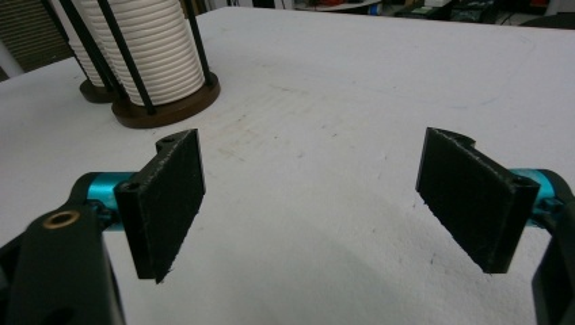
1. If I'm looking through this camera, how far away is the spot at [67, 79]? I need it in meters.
0.418
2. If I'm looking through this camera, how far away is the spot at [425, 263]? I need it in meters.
0.131
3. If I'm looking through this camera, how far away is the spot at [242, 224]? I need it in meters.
0.163
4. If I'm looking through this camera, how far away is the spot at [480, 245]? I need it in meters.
0.077
